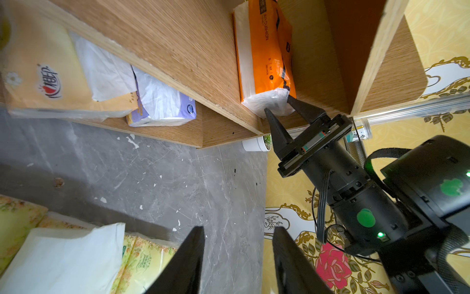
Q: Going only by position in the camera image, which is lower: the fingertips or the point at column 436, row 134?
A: In the camera image, the fingertips appear lower than the point at column 436, row 134.
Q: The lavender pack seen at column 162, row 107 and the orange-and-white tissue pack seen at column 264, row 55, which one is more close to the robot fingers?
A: Should be the lavender pack.
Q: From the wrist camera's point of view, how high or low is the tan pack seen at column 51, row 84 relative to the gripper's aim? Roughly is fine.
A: Roughly 7 centimetres up.
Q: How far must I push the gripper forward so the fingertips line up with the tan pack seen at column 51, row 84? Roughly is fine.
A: The tan pack seen at column 51, row 84: 9 centimetres.
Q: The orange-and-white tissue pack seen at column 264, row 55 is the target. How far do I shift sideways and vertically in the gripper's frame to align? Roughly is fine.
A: You'd move 4 centimetres right and 9 centimetres up.
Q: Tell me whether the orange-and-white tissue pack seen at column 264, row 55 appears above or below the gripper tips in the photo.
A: The orange-and-white tissue pack seen at column 264, row 55 appears above the gripper tips in the photo.
